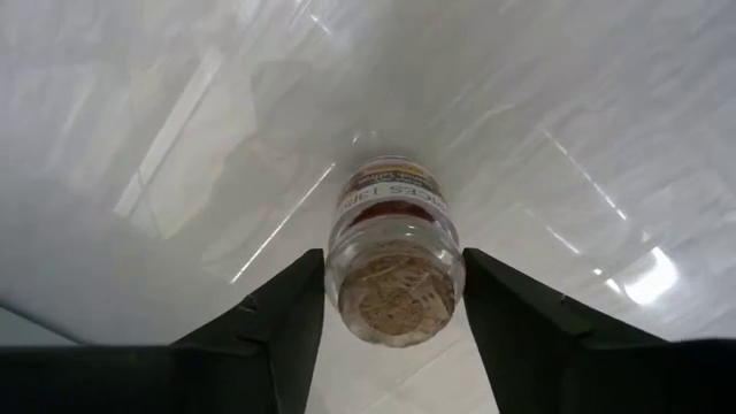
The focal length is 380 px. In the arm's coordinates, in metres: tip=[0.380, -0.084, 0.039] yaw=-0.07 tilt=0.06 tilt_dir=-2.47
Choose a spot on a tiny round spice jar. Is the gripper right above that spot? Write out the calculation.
Tiny round spice jar: pixel (391, 207)
Spot straight below the gripper: (402, 269)
Gap right in the picture ≈ -0.003 m
Gap up in the picture ≈ 0.021 m
Picture right, in the arm's axes = (cos(yaw), sin(yaw)) = (cos(-0.07), sin(-0.07)) = (0.998, -0.070)
Picture up, in the arm's axes = (-sin(yaw), cos(yaw)) = (0.070, 0.998)
Move = gap right × picture right + gap up × picture up = -0.003 × (0.998, -0.070) + 0.021 × (0.070, 0.998) = (-0.002, 0.021) m
New position = tip + move = (0.380, -0.084) + (-0.002, 0.021) = (0.378, -0.063) m
Length of the move = √((-0.002)² + 0.021²) = 0.021 m
Lined up (within 0.02 m)? 0.021 ≥ 0.02, so no
